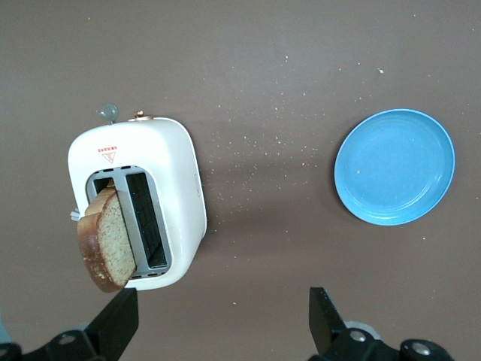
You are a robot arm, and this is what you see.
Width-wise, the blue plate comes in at 195 millimeters.
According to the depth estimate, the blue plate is 498 millimeters from the camera.
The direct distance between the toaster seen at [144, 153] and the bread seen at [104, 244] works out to 109 millimeters.
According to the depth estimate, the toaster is 341 millimeters from the camera.
